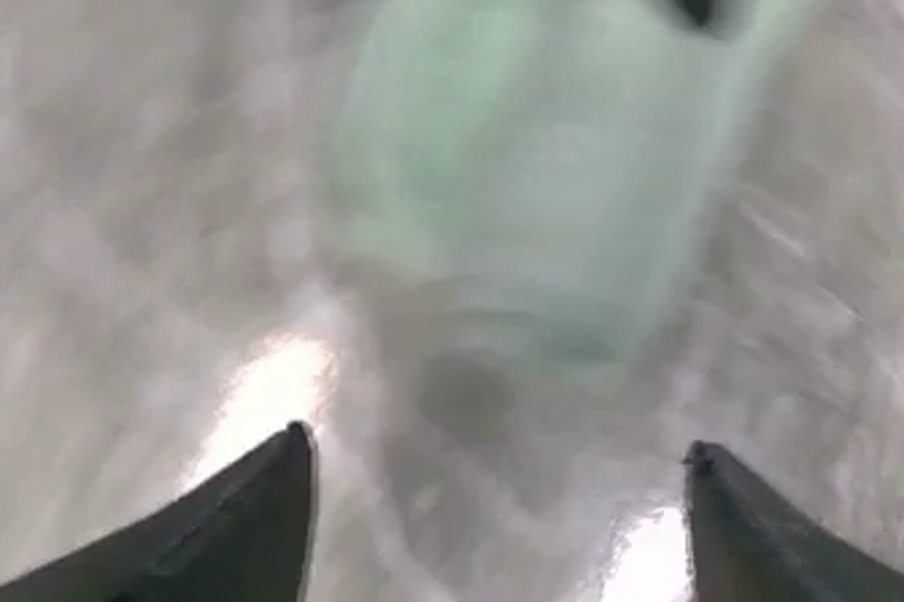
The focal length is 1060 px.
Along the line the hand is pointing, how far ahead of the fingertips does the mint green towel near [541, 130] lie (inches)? Looks like 5.6 in.
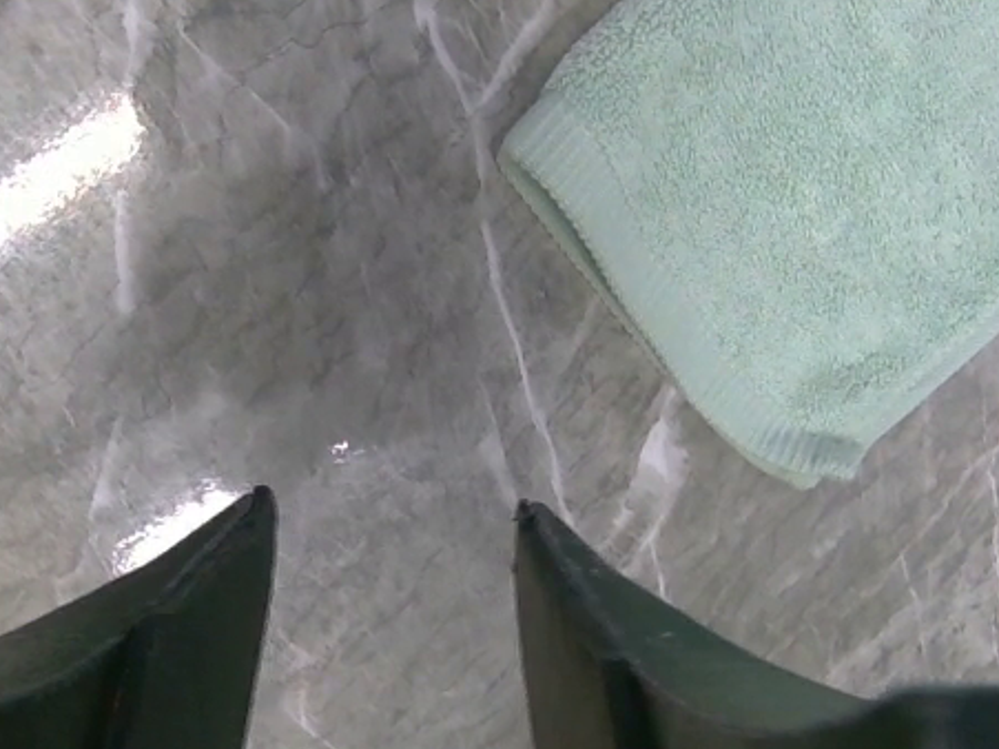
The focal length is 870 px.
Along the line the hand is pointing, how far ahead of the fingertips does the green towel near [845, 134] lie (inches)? Looks like 3.8 in.
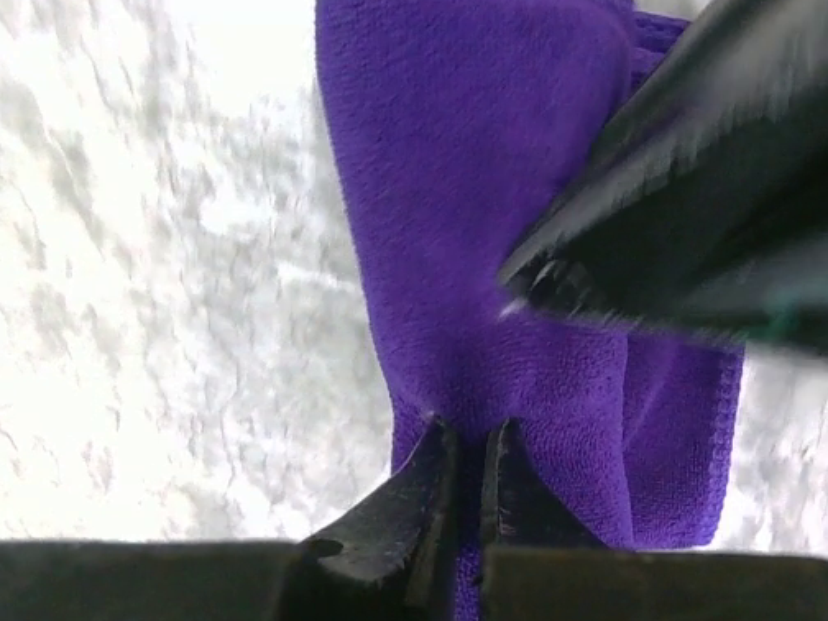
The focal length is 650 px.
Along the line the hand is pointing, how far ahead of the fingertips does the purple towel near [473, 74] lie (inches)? Looks like 1.1 in.
